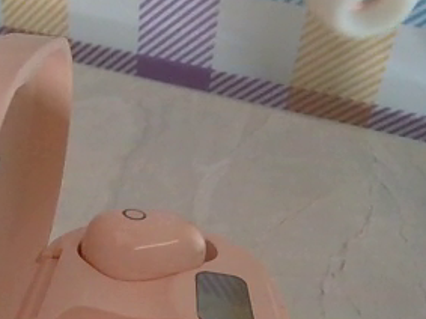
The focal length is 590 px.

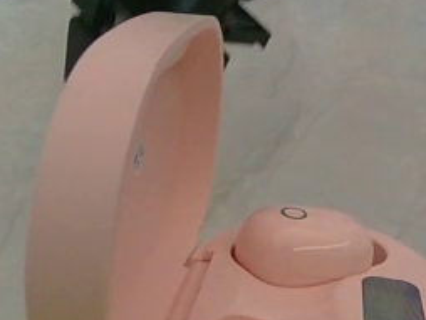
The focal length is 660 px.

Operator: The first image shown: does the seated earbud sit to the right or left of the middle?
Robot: left
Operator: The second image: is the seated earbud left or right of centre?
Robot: right
